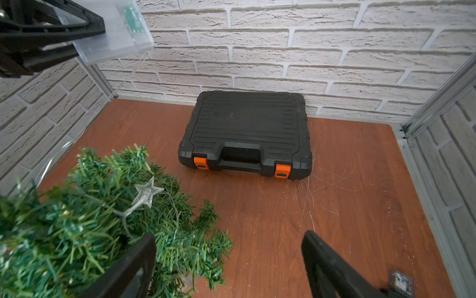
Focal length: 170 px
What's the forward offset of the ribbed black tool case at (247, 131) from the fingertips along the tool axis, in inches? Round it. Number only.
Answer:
15
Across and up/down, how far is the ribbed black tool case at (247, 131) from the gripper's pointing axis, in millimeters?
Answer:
45 right, 91 down
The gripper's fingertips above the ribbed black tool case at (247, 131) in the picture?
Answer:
no
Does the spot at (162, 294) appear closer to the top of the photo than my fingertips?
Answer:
no
